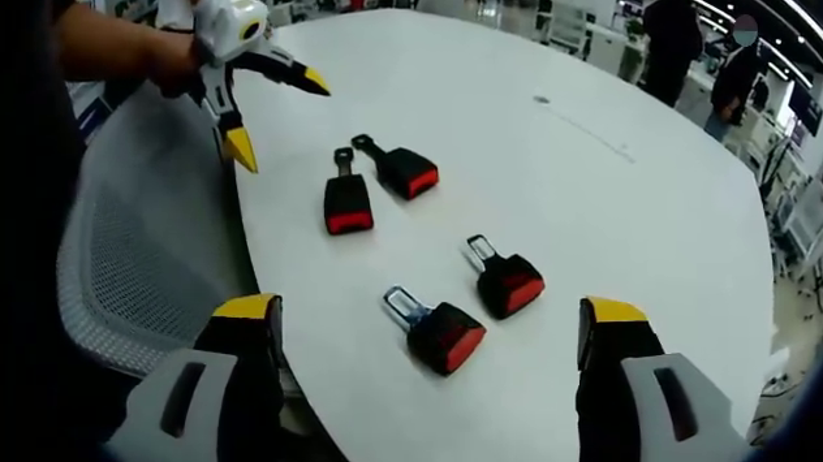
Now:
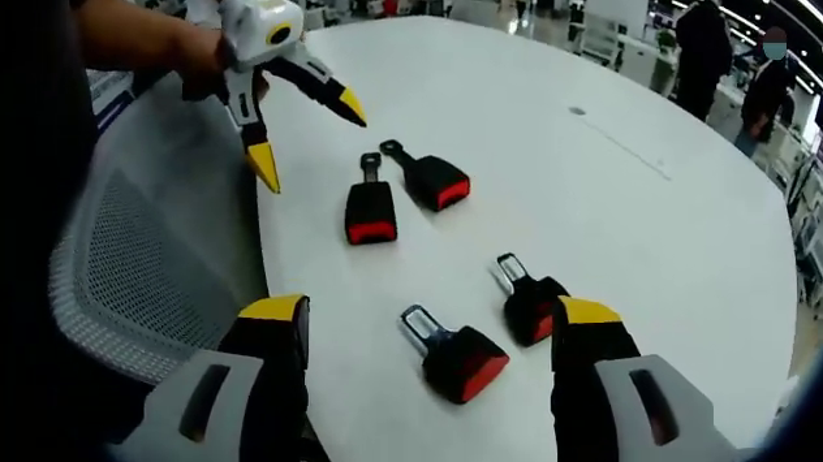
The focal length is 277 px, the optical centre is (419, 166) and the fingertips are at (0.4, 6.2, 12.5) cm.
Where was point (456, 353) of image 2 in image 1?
[436, 328]
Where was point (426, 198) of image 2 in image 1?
[398, 187]
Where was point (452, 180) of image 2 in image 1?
[421, 169]
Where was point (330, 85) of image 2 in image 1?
[294, 67]
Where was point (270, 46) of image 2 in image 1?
[241, 41]
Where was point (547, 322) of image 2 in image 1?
[518, 295]
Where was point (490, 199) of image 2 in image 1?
[457, 186]
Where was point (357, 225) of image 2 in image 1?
[336, 216]
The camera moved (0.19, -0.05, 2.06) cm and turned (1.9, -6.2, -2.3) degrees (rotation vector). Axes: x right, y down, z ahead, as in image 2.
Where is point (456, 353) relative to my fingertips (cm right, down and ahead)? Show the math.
In image 1: (436, 328)
Lens distortion: too large to triangulate
Depth ≈ 16.1 cm
Right of the camera ≈ 2.6 cm
Down from the camera ≈ 13.2 cm
From the fingertips = (right, down, depth) - fingertips = (2.6, 13.2, 16.1) - (0.4, 6.2, 12.5) = (2.2, 7.0, 3.6) cm
Between the fingers? no
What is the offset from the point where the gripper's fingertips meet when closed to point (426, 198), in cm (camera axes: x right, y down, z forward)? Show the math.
In image 1: (398, 187)
Lens distortion: small
Without the rotation = (398, 187) rotated by (-1.9, 6.2, 2.3) degrees = (427, 196)
Disparity in y = 196 - 198 = -2 px, too small to triangulate
Depth ≈ 31.1 cm
Right of the camera = (x - centre x) × depth / focal length = (426 - 419) × 31.1 / 277 = 0.8 cm
Down from the camera = (y - centre y) × depth / focal length = (198 - 166) × 31.1 / 277 = 3.6 cm
From the fingertips = (right, down, depth) - fingertips = (0.8, 3.6, 31.1) - (0.4, 6.2, 12.5) = (0.4, -2.6, 18.6) cm
Between the fingers? no
